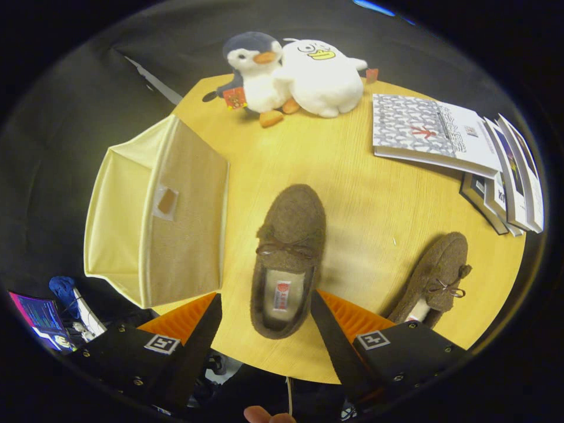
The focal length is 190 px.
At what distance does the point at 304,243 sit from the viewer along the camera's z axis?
22.5 cm

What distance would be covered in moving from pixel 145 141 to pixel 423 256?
1.548 feet

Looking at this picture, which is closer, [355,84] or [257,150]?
[355,84]

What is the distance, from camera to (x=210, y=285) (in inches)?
10.60

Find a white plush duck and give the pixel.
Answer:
[321, 76]

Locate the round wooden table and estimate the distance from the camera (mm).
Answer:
[353,176], 297 mm

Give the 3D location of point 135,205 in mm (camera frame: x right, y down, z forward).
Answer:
(-294, -18, 308)

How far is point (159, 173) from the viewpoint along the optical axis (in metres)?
0.175

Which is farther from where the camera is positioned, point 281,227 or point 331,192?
point 331,192

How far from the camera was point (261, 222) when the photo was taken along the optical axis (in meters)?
0.316

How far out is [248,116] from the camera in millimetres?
383

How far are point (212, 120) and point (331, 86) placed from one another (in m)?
0.308

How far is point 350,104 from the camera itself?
11.59 inches

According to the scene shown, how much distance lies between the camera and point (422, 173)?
0.269 meters

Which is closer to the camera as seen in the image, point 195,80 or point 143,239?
point 143,239

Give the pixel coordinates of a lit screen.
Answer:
[39, 314]

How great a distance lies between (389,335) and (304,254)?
0.522 ft

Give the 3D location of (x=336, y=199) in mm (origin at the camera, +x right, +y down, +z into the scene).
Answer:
(86, -22, 296)

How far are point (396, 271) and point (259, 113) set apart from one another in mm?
404

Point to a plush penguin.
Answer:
[254,70]

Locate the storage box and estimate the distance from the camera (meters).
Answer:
(118, 205), 0.264 meters

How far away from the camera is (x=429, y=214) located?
25.3 cm
